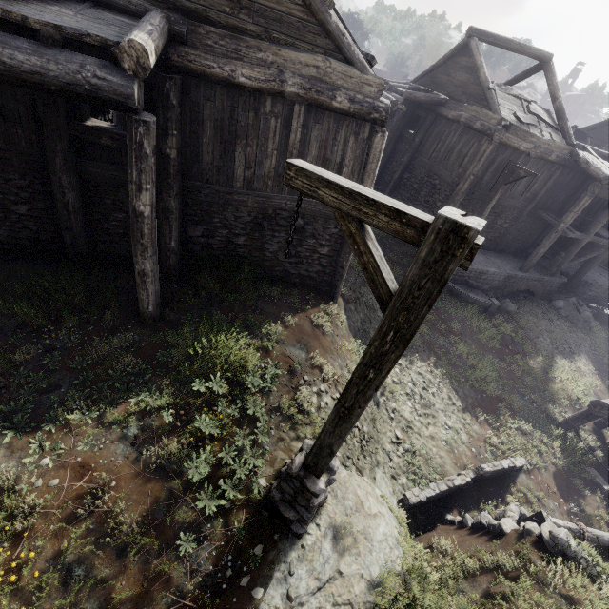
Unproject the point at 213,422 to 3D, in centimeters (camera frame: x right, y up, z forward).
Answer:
(-159, -205, 532)

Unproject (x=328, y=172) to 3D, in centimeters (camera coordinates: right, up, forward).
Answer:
(19, 105, 243)

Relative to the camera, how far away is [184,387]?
578 centimetres

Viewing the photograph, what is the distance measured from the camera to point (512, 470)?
30.1 feet

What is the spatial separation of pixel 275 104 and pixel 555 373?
1576 centimetres

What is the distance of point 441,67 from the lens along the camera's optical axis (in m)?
16.8

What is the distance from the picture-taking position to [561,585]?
4.66 m

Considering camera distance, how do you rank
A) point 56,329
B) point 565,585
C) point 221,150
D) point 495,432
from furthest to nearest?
point 495,432
point 221,150
point 56,329
point 565,585

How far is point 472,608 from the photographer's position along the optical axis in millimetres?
4586

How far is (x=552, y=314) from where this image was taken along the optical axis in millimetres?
17234

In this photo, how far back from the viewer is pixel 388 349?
8.41 feet

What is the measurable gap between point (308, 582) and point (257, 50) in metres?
9.07

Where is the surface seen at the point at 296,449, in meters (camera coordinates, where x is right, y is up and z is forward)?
(-0.15, -2.63, 5.52)

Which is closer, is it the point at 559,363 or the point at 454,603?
the point at 454,603

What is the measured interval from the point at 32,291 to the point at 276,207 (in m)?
5.64

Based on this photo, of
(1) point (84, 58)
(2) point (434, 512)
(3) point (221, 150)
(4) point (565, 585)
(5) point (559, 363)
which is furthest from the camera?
(5) point (559, 363)

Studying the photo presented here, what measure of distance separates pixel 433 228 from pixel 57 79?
5338 mm

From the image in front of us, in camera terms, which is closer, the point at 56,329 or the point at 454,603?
the point at 454,603

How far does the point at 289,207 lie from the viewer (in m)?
8.03

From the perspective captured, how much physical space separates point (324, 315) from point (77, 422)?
6.16 m

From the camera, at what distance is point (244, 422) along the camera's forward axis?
218 inches

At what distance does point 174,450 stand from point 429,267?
472 centimetres
